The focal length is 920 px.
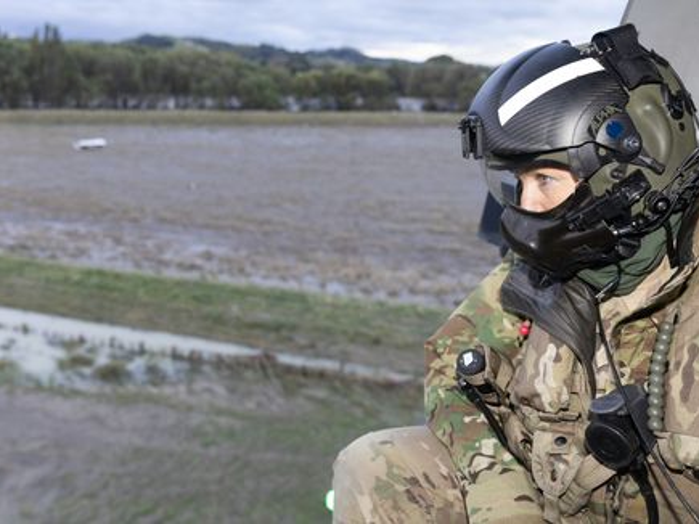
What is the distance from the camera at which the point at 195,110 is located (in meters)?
63.0

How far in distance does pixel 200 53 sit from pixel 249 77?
8.24 metres

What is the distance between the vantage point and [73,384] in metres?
7.44

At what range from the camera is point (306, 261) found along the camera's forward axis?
13619 mm

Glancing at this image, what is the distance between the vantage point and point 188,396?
724 centimetres

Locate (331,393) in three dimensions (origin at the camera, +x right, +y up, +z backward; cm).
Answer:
(-14, -106, -740)

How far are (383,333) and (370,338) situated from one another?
203mm

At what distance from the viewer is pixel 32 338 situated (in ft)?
28.3

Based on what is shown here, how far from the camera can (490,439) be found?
2.71 m

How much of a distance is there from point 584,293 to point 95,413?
5161 millimetres

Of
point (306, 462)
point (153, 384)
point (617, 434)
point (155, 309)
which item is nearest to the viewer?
point (617, 434)

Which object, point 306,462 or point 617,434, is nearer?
point 617,434

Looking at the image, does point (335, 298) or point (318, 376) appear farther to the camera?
point (335, 298)

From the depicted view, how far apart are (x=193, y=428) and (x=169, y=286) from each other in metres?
4.13

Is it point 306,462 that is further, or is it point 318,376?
point 318,376

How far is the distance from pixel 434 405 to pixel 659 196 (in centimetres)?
94

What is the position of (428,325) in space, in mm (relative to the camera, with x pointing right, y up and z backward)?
(796, -643, -9302)

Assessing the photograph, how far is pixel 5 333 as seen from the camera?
872 cm

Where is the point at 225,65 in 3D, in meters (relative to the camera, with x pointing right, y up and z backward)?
(-9.62, 15.30, -70.92)

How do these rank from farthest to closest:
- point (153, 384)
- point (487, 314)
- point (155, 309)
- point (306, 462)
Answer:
point (155, 309) → point (153, 384) → point (306, 462) → point (487, 314)

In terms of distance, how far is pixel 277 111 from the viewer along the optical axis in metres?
64.7

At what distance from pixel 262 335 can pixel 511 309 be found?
6.35m

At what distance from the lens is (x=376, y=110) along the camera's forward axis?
2522 inches
